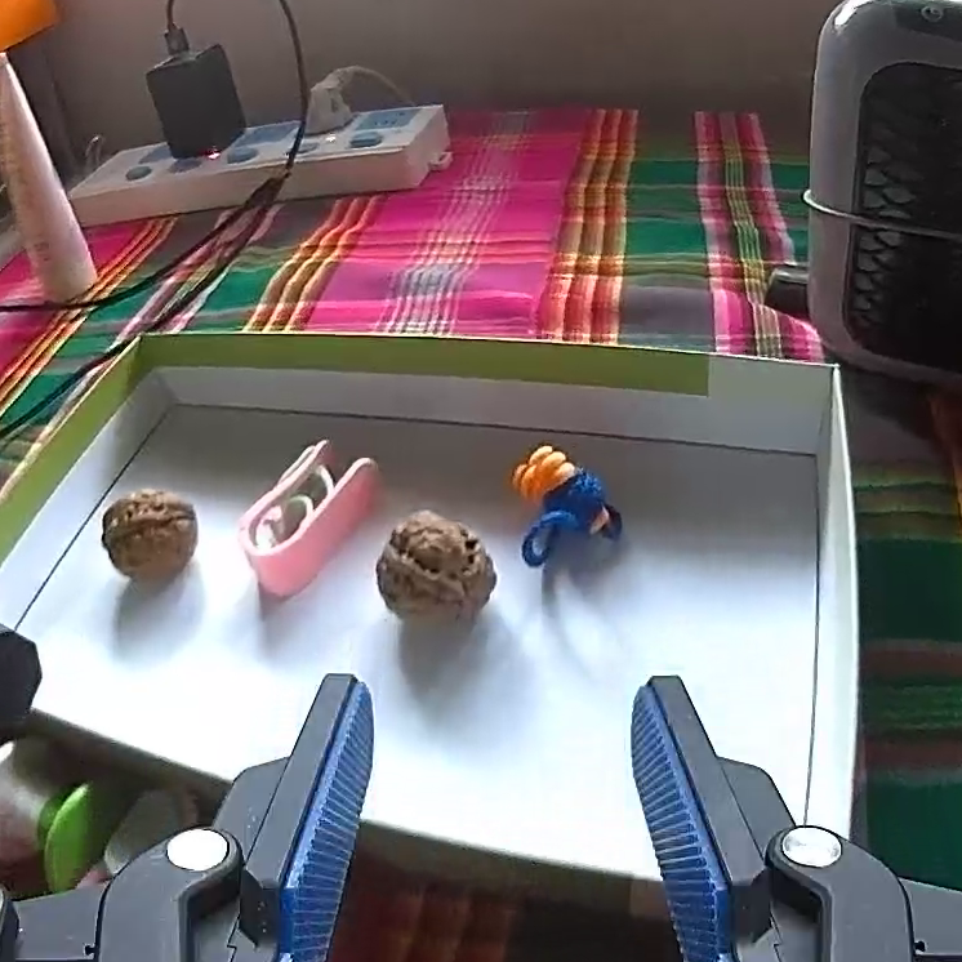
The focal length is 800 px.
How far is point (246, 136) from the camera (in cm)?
45.7
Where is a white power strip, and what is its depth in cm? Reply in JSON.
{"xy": [388, 147], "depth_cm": 39.7}
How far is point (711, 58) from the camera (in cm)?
47.3
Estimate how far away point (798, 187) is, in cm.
36.7
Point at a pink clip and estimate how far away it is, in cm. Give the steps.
Position in the image: (310, 508)
Opposite edges: (254, 571), (364, 458)
Size in pixels = √((364 - 254)² + (571 - 458)²) = 158 px
True size ≈ 4.6 cm
Distance = focal length × true size / size in pixels = 800 × 4.6 / 158 = 23.3 cm
